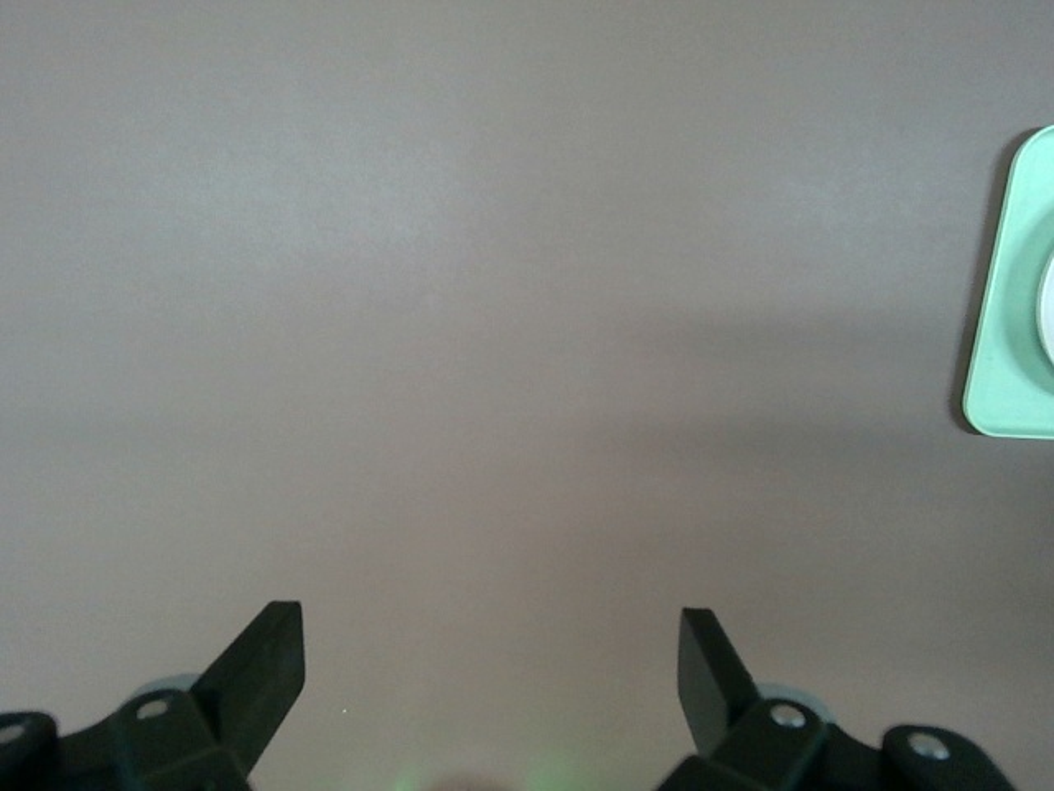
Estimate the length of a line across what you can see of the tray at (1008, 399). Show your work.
True span ≈ 22.5 cm
Opposite edges: (1008, 178), (1008, 435)
Apparent span = 435 - 178 = 257 px
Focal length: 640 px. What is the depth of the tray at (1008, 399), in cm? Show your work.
Distance from the camera = focal length × true span / apparent span = 640 × 22.5 / 257 = 56.0 cm
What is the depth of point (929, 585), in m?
0.617
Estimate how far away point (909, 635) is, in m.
0.628
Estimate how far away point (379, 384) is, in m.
0.580
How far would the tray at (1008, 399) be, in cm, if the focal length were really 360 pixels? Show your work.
Distance from the camera = focal length × true span / apparent span = 360 × 22.5 / 257 = 31.5 cm
